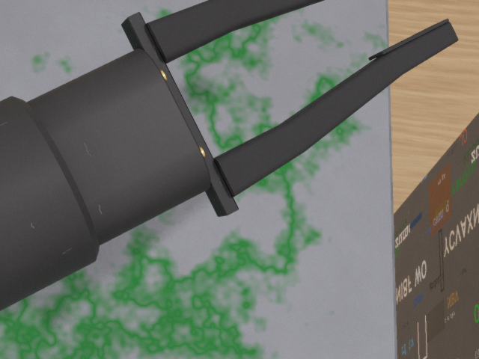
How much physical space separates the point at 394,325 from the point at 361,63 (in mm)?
155

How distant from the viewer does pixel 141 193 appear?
1.796ft

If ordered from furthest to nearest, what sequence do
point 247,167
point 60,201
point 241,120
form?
point 241,120, point 247,167, point 60,201

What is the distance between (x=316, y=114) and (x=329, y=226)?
18.5 centimetres

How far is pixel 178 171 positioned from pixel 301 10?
27.5 centimetres

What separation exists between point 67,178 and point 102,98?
0.130 feet

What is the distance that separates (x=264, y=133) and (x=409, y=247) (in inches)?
29.53

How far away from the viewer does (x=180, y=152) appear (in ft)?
1.81

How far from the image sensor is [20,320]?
2.291 ft

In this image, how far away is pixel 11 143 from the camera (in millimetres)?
523

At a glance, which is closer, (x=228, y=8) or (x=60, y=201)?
(x=60, y=201)

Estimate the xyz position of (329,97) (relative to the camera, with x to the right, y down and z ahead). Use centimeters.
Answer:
(3.7, -3.4, 57.8)

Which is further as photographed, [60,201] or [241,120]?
[241,120]

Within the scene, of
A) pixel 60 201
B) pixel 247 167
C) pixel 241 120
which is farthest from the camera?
pixel 241 120

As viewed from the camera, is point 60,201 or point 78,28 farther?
point 78,28

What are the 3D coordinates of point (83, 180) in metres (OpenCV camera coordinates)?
(-0.060, 0.000, 0.541)

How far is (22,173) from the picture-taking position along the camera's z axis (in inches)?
20.45

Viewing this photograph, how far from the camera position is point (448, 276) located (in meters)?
1.19

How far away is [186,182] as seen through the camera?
1.820 ft

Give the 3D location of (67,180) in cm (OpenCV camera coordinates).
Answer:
(-6.4, 0.0, 52.3)

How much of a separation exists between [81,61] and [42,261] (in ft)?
0.82

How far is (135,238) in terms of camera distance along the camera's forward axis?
2.388ft

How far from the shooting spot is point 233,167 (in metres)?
0.56
